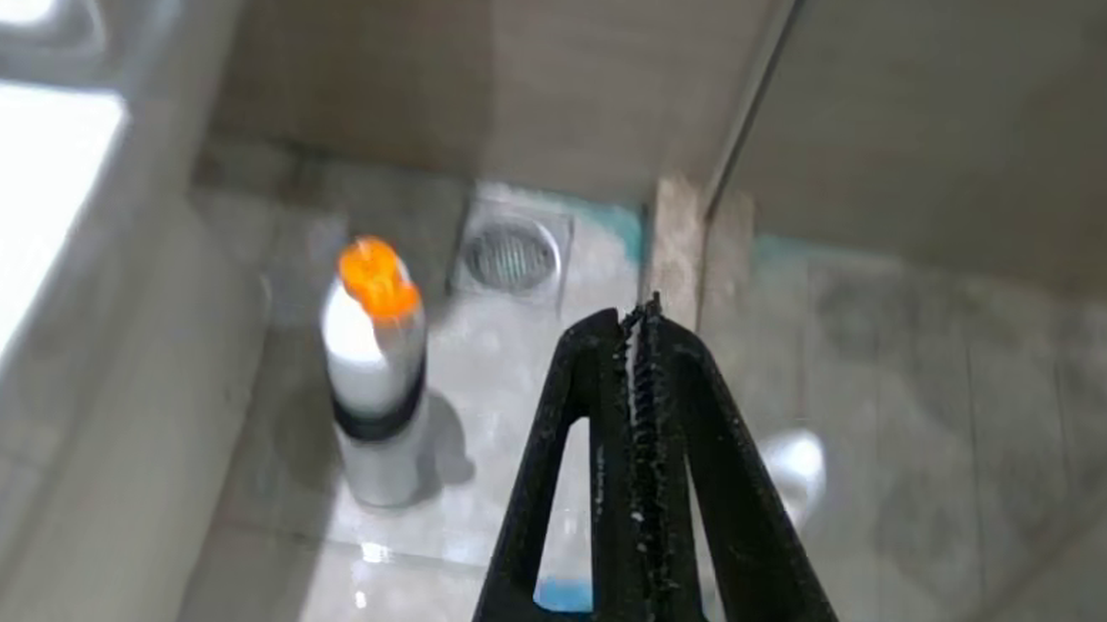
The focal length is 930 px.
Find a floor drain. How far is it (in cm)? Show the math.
Pixel: (510, 255)
Opposite edges: (462, 258), (556, 258)
Apparent size = 556 − 462 = 94 px
Physical size ≈ 8.4 cm
Distance = focal length × physical size / apparent size = 930 × 8.4 / 94 = 83.1 cm
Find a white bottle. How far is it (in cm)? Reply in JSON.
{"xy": [371, 305], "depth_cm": 48.6}
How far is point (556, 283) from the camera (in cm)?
81.7
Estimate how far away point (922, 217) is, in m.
0.779
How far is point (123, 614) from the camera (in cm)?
56.7
